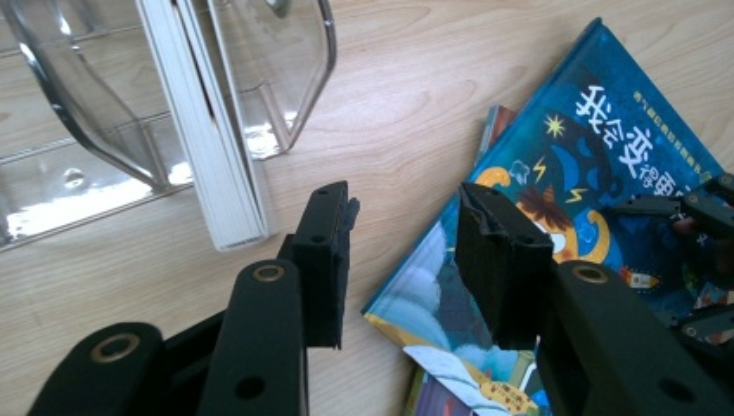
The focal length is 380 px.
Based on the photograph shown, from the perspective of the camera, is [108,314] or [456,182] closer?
[108,314]

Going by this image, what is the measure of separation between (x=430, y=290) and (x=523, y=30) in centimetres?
22.8

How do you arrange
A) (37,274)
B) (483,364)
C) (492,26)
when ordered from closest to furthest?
1. (37,274)
2. (483,364)
3. (492,26)

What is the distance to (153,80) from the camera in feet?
0.742

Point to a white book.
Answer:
(203, 122)

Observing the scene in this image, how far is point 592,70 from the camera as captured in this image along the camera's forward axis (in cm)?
28.8

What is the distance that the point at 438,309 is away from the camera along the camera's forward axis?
0.239 meters

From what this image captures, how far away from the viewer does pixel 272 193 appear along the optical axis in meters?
0.242

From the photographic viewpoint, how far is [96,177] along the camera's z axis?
21.5 cm

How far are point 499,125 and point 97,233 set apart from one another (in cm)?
26.6

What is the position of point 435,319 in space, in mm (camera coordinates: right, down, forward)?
(43, 71, 238)

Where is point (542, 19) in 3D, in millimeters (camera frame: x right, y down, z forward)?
(148, -158, 313)

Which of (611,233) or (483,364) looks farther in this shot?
(611,233)

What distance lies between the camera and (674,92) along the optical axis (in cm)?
35.2

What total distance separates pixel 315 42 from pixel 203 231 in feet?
0.496

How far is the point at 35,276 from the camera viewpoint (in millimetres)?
204

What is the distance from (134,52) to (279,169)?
10.9 cm

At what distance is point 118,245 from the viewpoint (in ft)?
0.708
